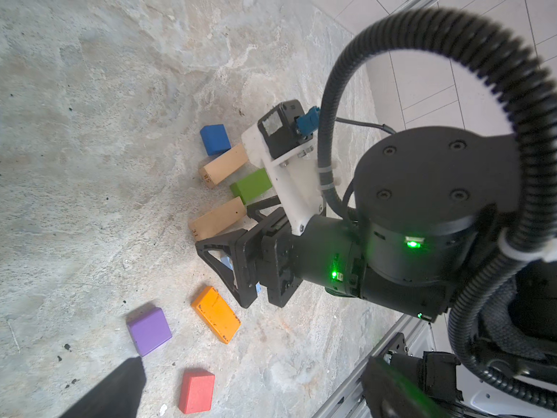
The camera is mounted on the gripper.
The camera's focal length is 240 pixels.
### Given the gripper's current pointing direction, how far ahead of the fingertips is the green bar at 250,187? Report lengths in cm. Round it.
Roughly 26 cm

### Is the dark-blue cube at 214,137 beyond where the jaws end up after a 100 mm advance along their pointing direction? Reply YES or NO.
YES

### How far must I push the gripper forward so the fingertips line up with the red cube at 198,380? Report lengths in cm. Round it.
Roughly 10 cm

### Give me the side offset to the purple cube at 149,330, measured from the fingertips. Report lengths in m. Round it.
0.09 m to the left

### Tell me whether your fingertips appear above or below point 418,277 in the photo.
Below

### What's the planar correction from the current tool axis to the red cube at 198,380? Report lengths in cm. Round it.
6 cm to the left; 15 cm down

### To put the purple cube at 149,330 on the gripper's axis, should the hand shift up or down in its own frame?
Down

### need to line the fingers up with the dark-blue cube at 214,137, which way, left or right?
Left

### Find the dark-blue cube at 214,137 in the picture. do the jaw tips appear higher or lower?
Lower

